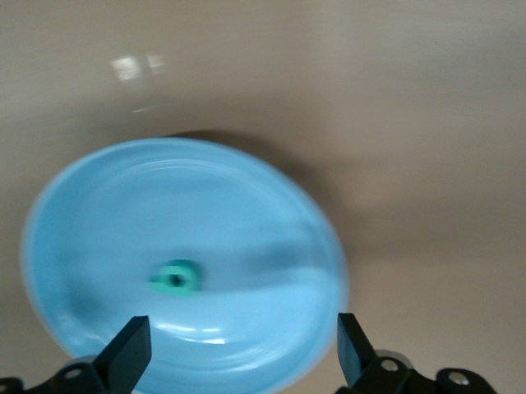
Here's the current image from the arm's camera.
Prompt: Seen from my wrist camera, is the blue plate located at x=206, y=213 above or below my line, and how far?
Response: Up: 51 mm.

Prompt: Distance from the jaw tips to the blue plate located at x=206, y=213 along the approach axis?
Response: Approximately 41 mm.

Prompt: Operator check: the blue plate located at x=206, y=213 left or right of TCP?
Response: Left.

